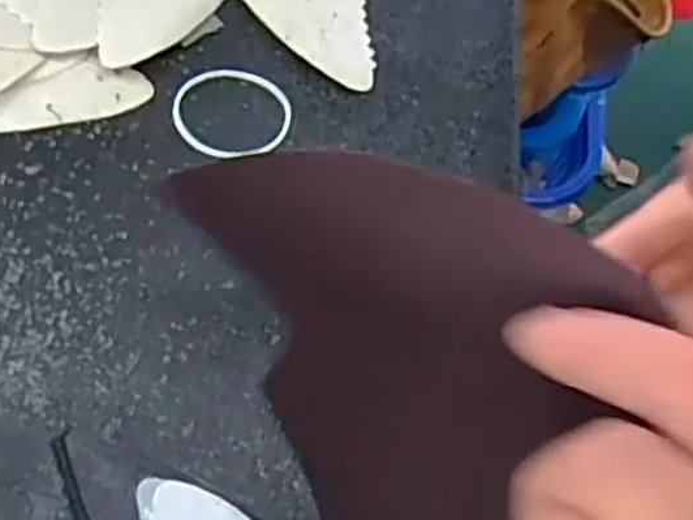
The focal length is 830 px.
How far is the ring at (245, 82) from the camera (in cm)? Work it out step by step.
Edges: (170, 114), (293, 114)
Real span ≈ 5.3 cm
Span in pixels = 293 − 170 = 123 px
Distance from the camera = focal length × real span / span in pixels = 830 × 5.3 / 123 = 35.8 cm
